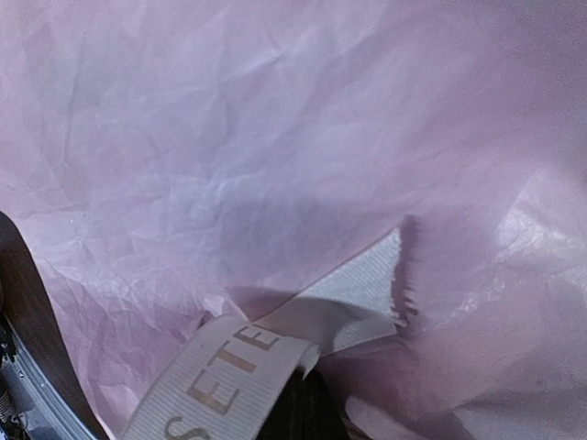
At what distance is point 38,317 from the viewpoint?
0.198 meters

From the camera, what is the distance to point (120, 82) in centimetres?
11.6

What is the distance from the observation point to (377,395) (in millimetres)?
97

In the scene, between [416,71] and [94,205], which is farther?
[94,205]

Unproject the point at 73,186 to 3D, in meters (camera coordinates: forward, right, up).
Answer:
(0.137, -0.121, 0.017)

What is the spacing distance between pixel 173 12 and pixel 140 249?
10.2cm

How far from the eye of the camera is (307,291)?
0.315 feet

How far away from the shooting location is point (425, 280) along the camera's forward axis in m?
0.082

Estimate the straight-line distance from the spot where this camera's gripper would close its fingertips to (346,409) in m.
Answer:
0.028

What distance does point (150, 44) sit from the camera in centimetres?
10.7

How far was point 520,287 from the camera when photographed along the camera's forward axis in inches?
2.75

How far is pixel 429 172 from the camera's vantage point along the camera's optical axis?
79 mm

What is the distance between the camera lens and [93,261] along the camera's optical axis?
0.141 metres

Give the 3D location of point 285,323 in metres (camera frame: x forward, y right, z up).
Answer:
(0.101, -0.004, -0.035)

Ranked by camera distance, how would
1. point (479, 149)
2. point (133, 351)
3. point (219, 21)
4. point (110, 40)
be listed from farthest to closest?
point (133, 351), point (110, 40), point (219, 21), point (479, 149)

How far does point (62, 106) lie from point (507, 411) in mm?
246

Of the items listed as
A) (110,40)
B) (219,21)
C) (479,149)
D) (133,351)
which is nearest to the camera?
(479,149)

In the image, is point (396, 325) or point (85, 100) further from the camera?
point (85, 100)

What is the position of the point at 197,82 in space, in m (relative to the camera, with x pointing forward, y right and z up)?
(0.101, -0.036, 0.049)

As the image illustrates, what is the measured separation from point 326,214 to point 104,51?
0.438ft

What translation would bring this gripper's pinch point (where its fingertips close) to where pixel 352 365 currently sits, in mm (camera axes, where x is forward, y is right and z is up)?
(6, 17, 4)

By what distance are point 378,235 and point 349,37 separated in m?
0.058

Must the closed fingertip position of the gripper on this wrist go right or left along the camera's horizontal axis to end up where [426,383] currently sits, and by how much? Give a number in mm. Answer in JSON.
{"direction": "right", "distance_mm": 41}

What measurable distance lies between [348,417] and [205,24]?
0.160 m

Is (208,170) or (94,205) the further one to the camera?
(94,205)

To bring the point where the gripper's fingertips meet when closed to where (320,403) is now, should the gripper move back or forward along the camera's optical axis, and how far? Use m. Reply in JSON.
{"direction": "back", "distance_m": 0.021}

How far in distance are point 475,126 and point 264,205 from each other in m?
0.068
